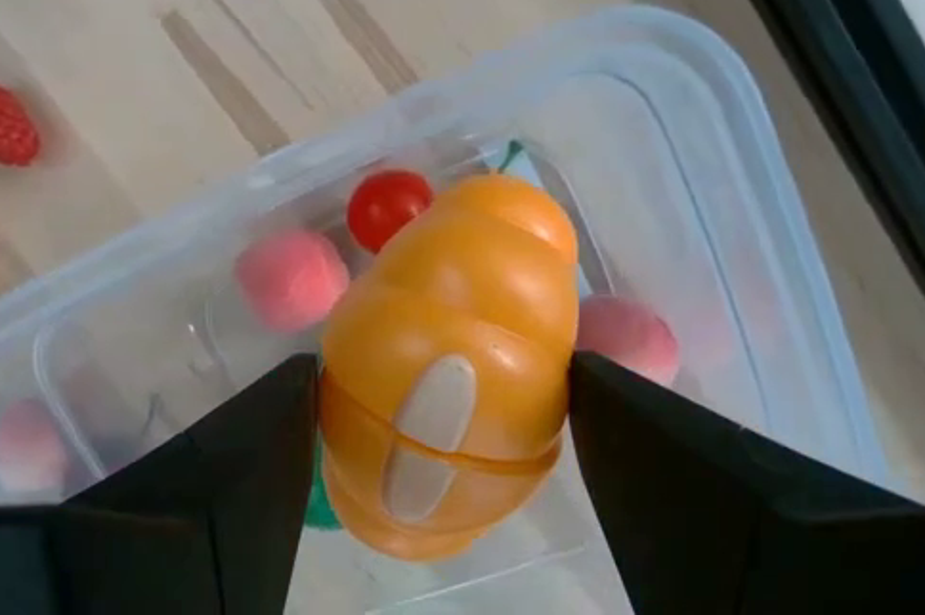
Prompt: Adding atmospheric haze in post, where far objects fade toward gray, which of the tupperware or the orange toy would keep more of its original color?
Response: the orange toy

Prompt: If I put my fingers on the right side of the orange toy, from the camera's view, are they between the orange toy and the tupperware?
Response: no

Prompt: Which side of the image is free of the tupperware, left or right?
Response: right

